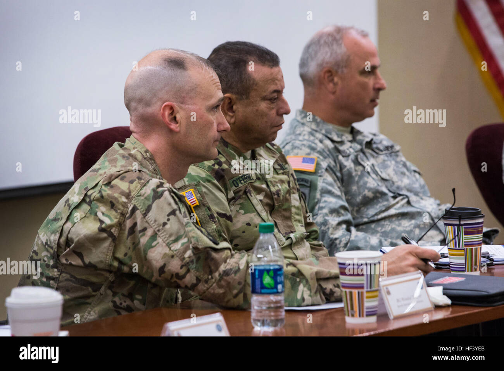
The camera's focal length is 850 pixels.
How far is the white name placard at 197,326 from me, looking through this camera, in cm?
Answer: About 147.7 cm
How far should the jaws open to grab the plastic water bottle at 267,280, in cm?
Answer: About 6.1 cm
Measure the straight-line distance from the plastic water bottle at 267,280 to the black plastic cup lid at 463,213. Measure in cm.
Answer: About 56.8 cm
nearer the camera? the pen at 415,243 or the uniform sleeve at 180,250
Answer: The uniform sleeve
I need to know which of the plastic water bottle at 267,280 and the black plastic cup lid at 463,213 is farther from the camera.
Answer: The black plastic cup lid
